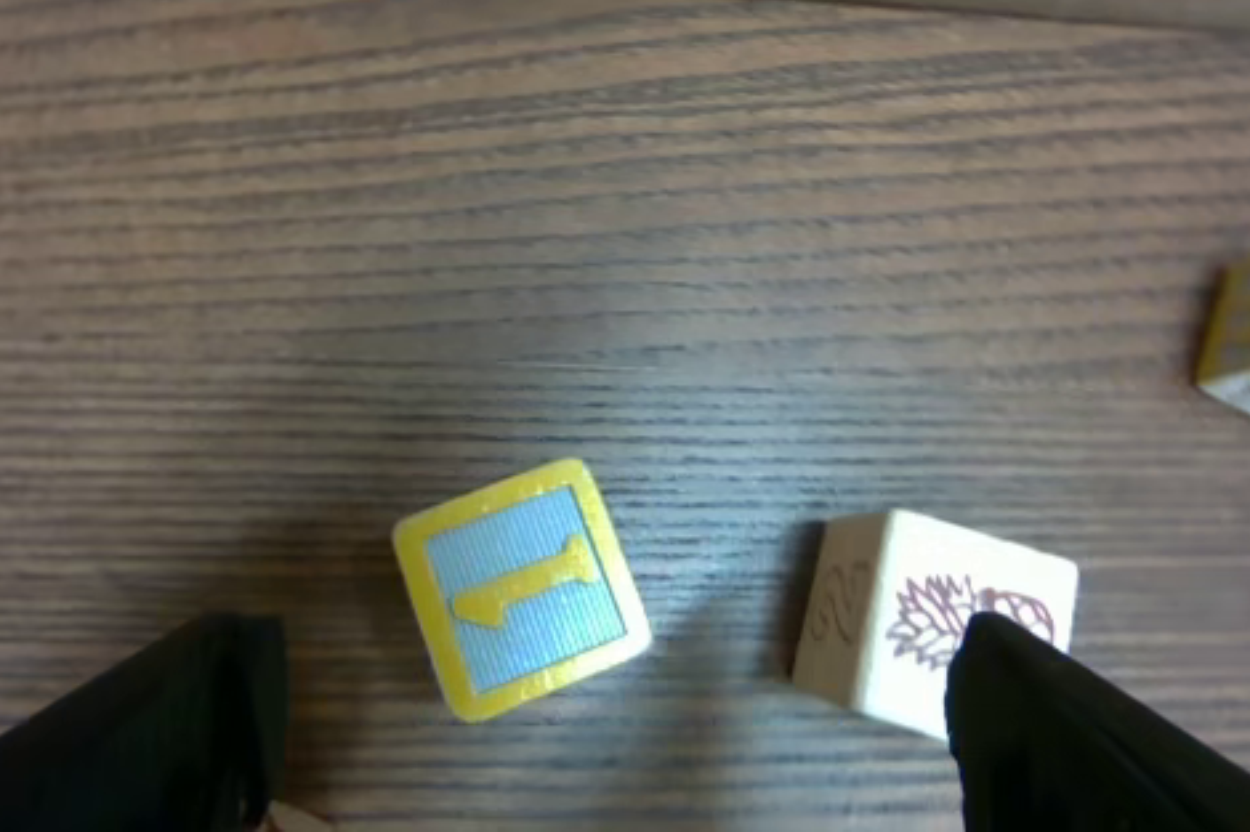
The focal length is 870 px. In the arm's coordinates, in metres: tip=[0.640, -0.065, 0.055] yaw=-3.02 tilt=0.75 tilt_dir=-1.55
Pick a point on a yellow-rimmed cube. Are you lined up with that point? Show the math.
Yellow-rimmed cube: pixel (533, 618)
Where the gripper would land if lowered vertically: (560, 650)
Gap right in the image ≈ -0.004 m
Gap up in the image ≈ 0.005 m
Image right, in the arm's axes = (cos(yaw), sin(yaw)) = (cos(-3.02), sin(-3.02)) = (-0.993, -0.121)
Image up, in the arm's axes = (-sin(yaw), cos(yaw)) = (0.121, -0.993)
Move = gap right · image right + gap up · image up = -0.004 · (-0.993, -0.121) + 0.005 · (0.121, -0.993) = (0.005, -0.004) m
Goal = tip + move = (0.640, -0.065) + (0.005, -0.004) = (0.645, -0.069) m
Distance to move = √(0.005² + (-0.004)²) = 0.006 m
Lined up (within 0.02 m)? 0.006 < 0.02, so yes
